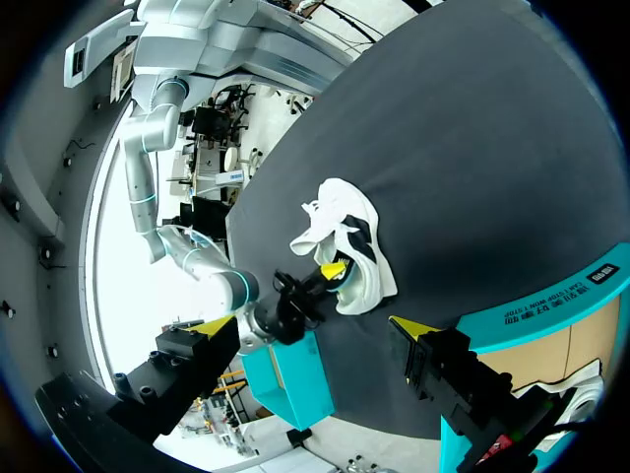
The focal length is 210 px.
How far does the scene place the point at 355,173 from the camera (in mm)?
444

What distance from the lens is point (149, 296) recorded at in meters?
2.22

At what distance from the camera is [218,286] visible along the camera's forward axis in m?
0.36

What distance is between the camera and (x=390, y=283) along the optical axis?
37.3 centimetres

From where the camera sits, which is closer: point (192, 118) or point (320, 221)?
point (320, 221)

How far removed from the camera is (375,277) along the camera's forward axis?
1.147 feet

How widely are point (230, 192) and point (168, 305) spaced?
2150 mm

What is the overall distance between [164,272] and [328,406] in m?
3.00

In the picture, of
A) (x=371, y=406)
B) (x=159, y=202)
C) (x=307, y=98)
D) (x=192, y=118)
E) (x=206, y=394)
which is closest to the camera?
(x=206, y=394)

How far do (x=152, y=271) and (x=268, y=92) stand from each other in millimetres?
2810

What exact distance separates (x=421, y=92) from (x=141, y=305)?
3431mm

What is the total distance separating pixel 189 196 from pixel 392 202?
10.902 ft

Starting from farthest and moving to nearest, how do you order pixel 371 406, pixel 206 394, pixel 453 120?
pixel 371 406
pixel 453 120
pixel 206 394

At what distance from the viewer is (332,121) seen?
49.1 centimetres

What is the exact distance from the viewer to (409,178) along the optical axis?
1.131ft

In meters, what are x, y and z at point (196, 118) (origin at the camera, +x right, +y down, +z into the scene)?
(-1.743, -1.832, 2.349)

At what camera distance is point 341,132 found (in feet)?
1.54

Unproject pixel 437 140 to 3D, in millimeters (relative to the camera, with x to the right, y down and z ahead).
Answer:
(223, -181, 292)

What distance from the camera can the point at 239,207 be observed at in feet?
3.31

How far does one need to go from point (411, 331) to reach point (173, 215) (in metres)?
3.62

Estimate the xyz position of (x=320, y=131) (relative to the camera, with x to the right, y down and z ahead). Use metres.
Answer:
(0.020, -0.308, 0.527)

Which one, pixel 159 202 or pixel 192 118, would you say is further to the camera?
pixel 159 202

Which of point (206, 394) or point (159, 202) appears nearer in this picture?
point (206, 394)
